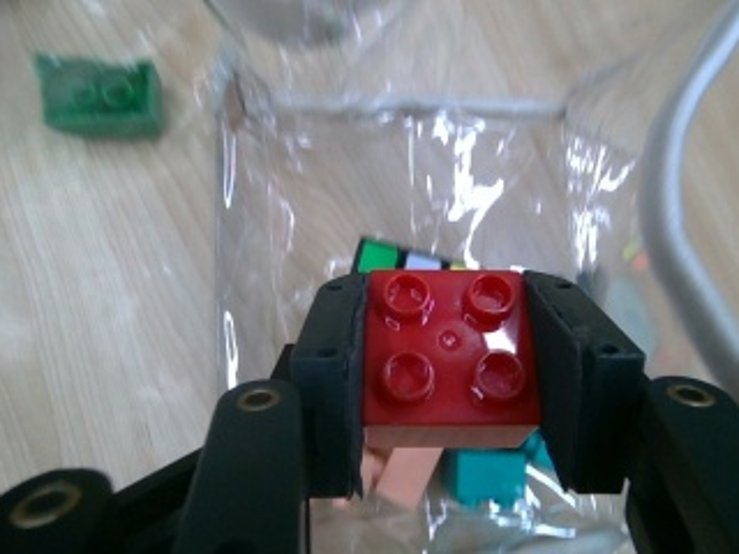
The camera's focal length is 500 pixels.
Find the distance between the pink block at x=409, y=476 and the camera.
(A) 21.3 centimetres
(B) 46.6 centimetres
(A) 21.3 centimetres
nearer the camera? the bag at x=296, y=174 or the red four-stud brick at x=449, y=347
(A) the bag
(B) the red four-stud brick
(B) the red four-stud brick
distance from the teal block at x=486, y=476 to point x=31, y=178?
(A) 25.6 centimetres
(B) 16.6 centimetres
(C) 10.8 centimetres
(A) 25.6 centimetres
